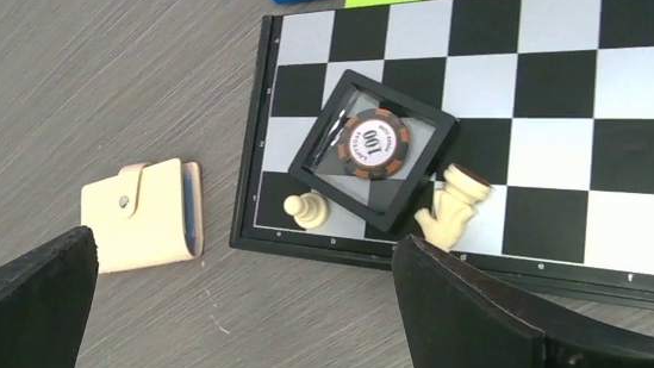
Is the gripper going to be short of the chessboard at [580, 54] even after moving 300 millimeters in the direction it points? (yes/no)
no
Lateral offset direction of the chessboard at [580, 54] relative to the TCP: left or right?
right
